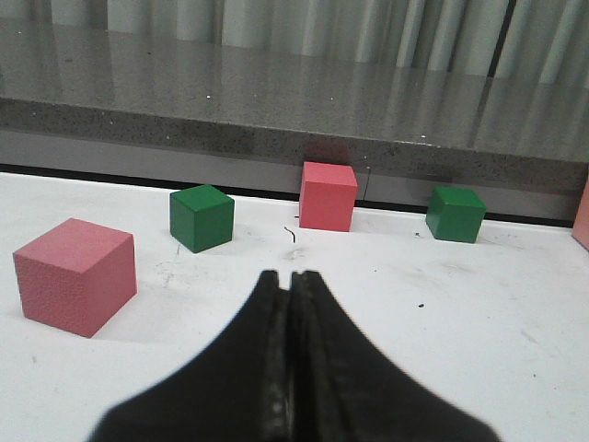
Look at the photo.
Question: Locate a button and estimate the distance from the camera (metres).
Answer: The camera can't see the button from here.

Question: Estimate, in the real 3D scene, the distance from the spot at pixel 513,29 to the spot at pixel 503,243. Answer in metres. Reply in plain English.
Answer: approx 0.779 m

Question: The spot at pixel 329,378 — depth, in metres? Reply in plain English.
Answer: Approximately 0.071 m.

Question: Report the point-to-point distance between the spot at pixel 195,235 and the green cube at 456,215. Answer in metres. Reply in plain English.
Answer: About 0.296 m, straight-line.

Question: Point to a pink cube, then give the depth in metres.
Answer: 329,195, 0.508 m

